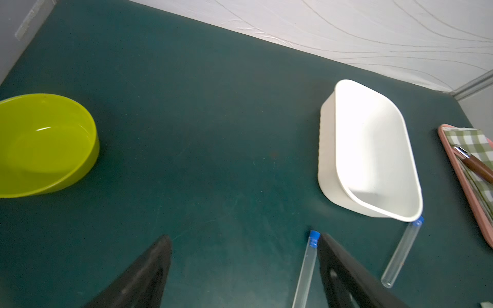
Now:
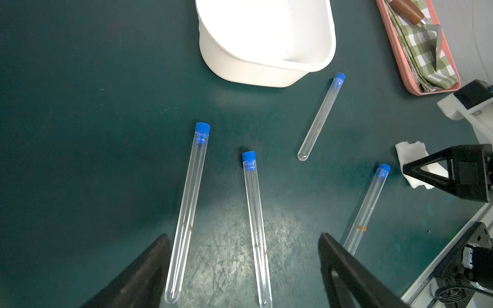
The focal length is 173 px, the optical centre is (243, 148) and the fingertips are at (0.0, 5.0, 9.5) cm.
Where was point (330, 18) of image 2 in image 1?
[417, 181]
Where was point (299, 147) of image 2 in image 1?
[382, 273]
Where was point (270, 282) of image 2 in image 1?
out of view
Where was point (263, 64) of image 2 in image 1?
[363, 206]
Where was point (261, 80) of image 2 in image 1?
[355, 209]
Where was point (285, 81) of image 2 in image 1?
[373, 215]
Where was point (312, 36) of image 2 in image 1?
[397, 187]
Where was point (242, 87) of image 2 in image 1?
[339, 207]
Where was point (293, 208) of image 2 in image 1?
out of view
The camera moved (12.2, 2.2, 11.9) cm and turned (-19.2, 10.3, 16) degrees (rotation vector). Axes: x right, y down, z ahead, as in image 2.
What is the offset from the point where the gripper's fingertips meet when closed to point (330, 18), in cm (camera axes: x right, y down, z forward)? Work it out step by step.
In image 1: (417, 181)
Lens distortion: small, but non-square pixels can throw off triangulation
Estimated depth ≈ 21.0 cm
Right of the camera ≈ 10.5 cm
Down from the camera ≈ -14.8 cm
From the fingertips = (right, down, depth) - fingertips = (10.5, -14.8, 21.0) - (0.0, 5.0, 9.5) = (10.5, -19.8, 11.5) cm
Is that point where the fingertips would close? no
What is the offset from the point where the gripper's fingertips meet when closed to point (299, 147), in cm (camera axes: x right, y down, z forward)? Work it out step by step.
In image 1: (382, 273)
Lens distortion: small
Without the rotation = (382, 273) rotated by (19.2, -10.3, -16) degrees = (339, 164)
Disparity in x = 339 - 299 = 40 px
Pixels from centre = 339 - 243 = 96 px
Depth = (focal length × move right - pixels from centre × move ahead) / disparity = (173 × 12.2 - 96 × 11.9) / 40 = (2110.6 - 1142.4) / 40 = 968.2 / 40 = 24.2 cm
Right of the camera = (x - centre x) × depth / focal length = (299 - 243) × 24.2 / 173 = 7.8 cm
Down from the camera = (y - centre y) × depth / focal length = (147 - 148) × 24.2 / 173 = -0.1 cm
From the fingertips = (right, down, depth) - fingertips = (7.8, -0.1, 24.2) - (0.0, 5.0, 9.5) = (7.8, -5.1, 14.7) cm
Is that point where the fingertips would close? no
